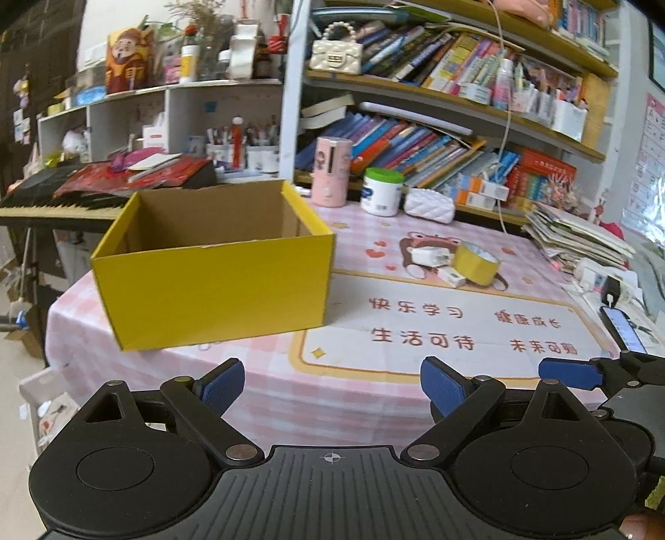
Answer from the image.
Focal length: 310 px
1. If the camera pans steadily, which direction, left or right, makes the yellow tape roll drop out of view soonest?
left
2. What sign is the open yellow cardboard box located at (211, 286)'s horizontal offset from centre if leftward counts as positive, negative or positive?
positive
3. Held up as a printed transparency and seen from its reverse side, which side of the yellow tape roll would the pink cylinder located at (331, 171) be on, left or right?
right
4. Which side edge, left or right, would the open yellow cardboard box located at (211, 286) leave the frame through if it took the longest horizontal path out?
right
